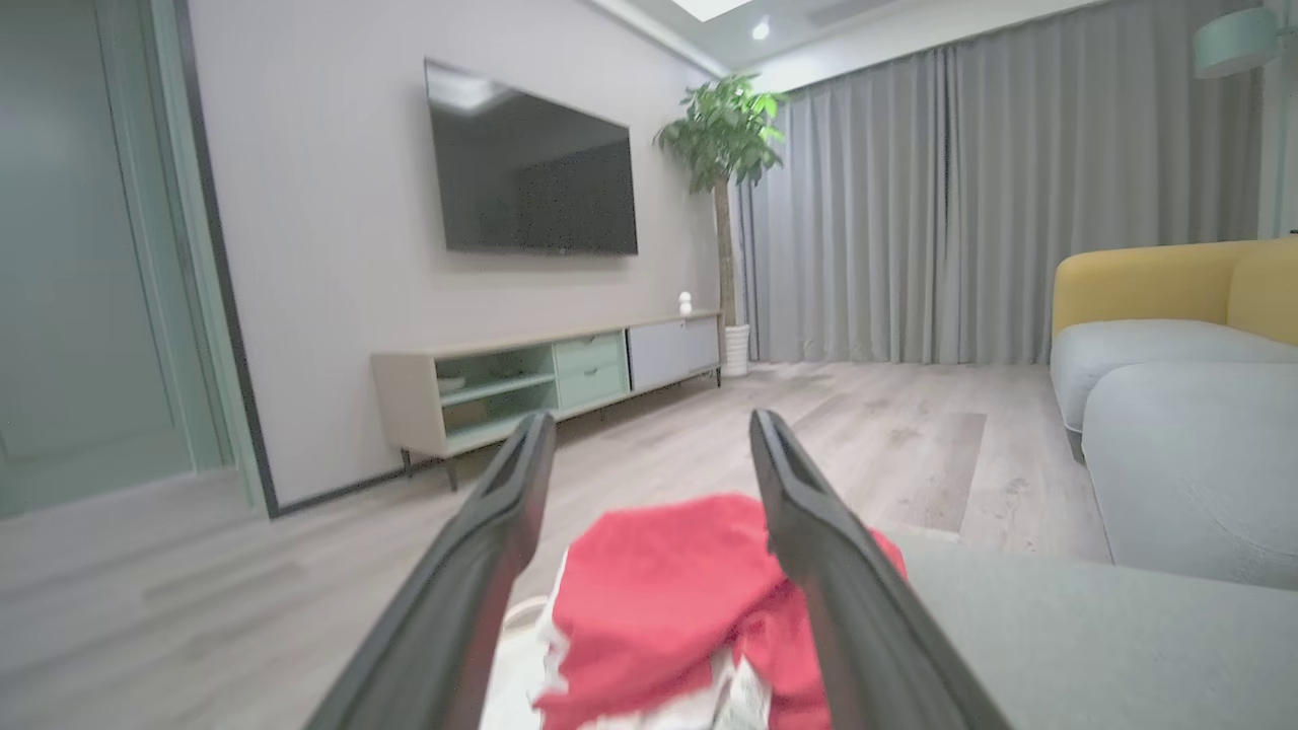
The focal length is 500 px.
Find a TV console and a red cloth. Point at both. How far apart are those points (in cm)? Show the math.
TV console: pixel (565, 373), depth ≈ 212.0 cm
Red cloth: pixel (677, 589), depth ≈ 34.6 cm
Gap across the image ≈ 42.9 cm
Depth gap = 212.0 - 34.6 = 177.4 cm
Straight-line distance = √(gap across the image² + depth gap²) = √(42.9² + 177.4²) = 182.5 cm
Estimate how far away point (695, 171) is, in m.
3.38
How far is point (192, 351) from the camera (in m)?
2.22
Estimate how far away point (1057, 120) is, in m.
2.78
